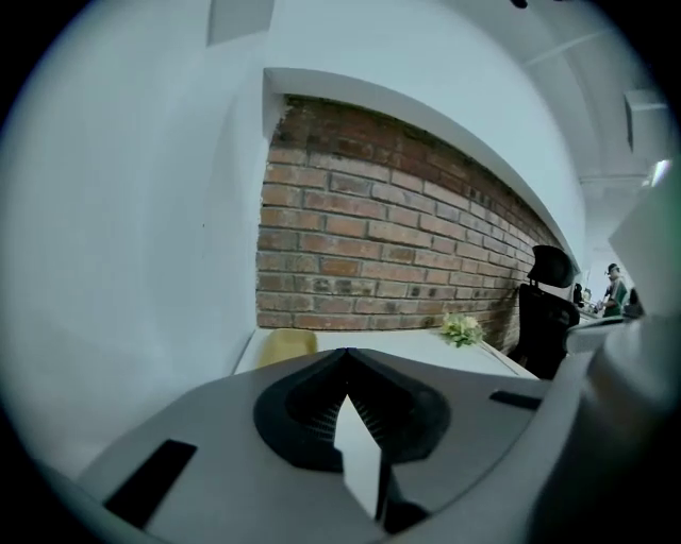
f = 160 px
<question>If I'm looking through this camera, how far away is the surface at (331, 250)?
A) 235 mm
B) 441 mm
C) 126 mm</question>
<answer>B</answer>
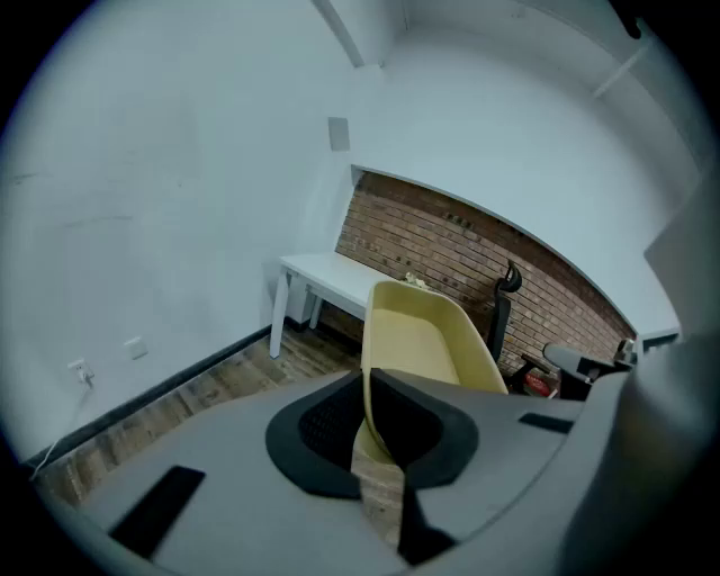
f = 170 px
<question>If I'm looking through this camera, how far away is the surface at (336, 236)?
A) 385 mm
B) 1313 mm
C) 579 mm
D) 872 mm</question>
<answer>B</answer>
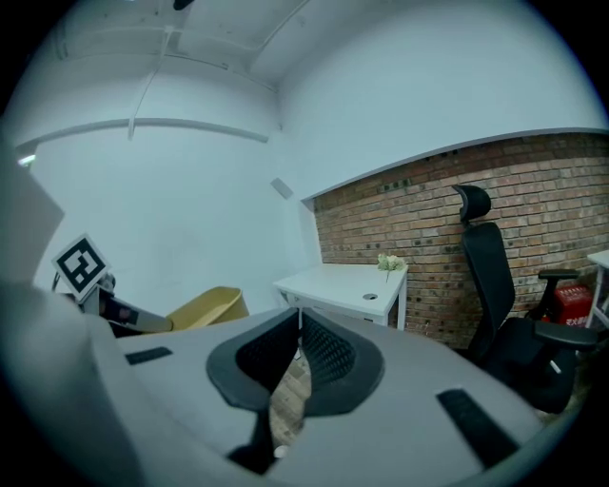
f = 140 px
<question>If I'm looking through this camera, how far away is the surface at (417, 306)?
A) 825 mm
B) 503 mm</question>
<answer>A</answer>
